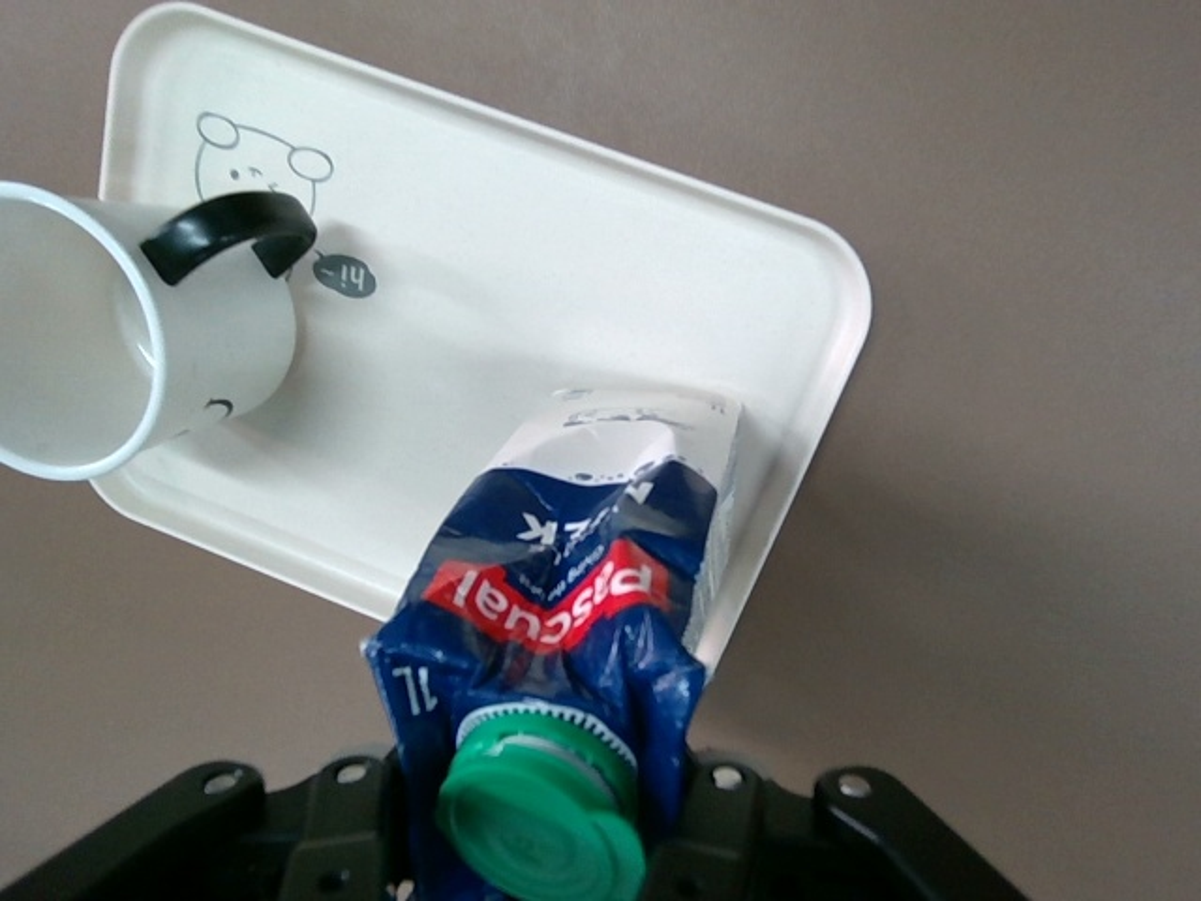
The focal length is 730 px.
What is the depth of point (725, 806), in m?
0.11
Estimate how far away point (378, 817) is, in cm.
10.4
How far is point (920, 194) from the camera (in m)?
0.26
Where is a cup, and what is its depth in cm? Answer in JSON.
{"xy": [173, 348], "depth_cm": 22.9}
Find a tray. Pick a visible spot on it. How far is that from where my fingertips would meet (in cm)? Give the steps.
Where the fingertips would meet: at (557, 717), depth: about 16.4 cm
Tray: at (501, 261), depth: about 28.5 cm
Forward = object depth - fingertip depth = 28.5 - 16.4 = 12.1 cm
Right of the fingertips: about -3.0 cm
Down from the fingertips: about -13.5 cm
Straight-line distance = sqrt(forward^2 + right^2 + down^2) = sqrt(12.1^2 + (-3.0)^2 + (-13.5)^2) = 18.4 cm
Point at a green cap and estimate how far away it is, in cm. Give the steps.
Location: (539, 796)
Opposite edges: (438, 803), (635, 803)
Span in the image = 635 - 438 = 197 px
Physical span: about 3.0 cm
Distance from the camera = focal length * physical span / span in the image = 730 * 3.0 / 197 = 11.1 cm
